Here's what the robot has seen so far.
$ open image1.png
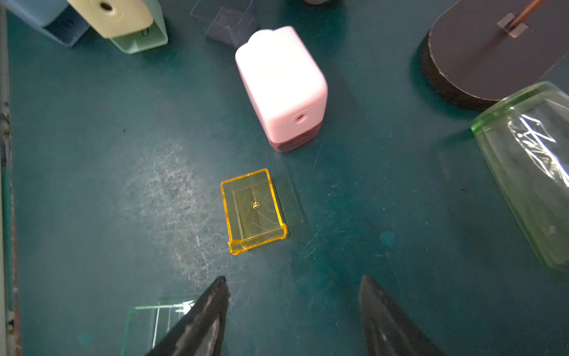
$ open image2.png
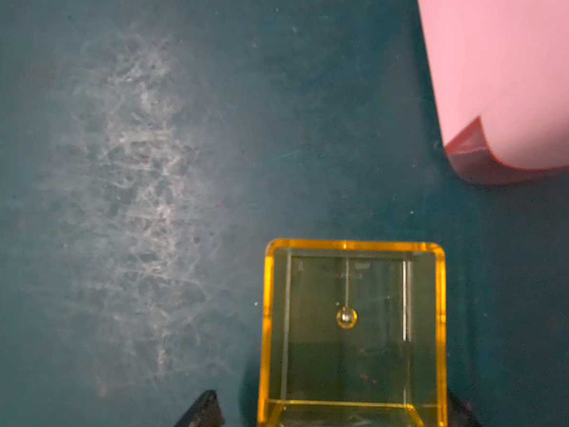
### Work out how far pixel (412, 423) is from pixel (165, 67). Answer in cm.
Approximately 13.8 cm.

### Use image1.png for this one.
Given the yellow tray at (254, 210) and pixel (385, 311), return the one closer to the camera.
Closer: pixel (385, 311)

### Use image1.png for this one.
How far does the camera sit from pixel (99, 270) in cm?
Approximately 19.0 cm.

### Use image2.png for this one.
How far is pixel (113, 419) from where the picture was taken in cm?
That's 11.3 cm.

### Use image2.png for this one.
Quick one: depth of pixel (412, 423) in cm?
9.3 cm, roughly.

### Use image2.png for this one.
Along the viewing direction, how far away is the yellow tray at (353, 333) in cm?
It's roughly 10.4 cm from the lens.

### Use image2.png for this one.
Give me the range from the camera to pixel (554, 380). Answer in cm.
Roughly 9.9 cm from the viewpoint.

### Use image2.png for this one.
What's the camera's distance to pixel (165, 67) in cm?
Maybe 12.3 cm.

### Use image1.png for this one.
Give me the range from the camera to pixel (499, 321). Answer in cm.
That's 17.9 cm.

